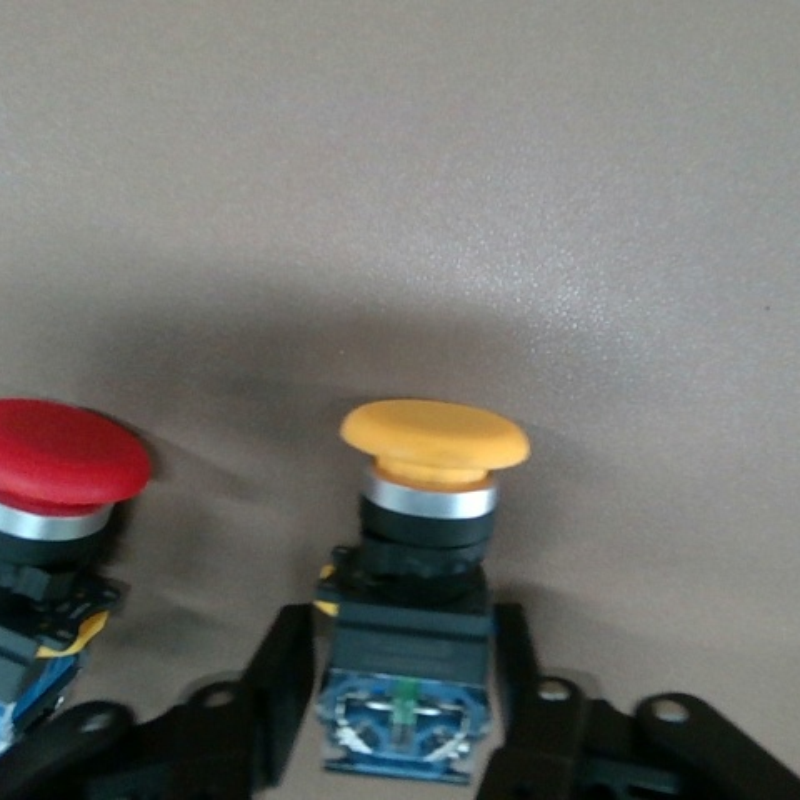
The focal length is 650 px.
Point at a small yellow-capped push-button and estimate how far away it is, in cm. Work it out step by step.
Pixel: (430, 445)
Opposite edges: (352, 445), (529, 445)
Span in pixels = 529 - 352 = 177 px
Physical span ~ 3.8 cm
Depth = focal length * physical span / span in pixels = 650 * 3.8 / 177 = 14.0 cm
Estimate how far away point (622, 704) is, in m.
0.17
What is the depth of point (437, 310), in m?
0.15
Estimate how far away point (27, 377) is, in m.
0.15
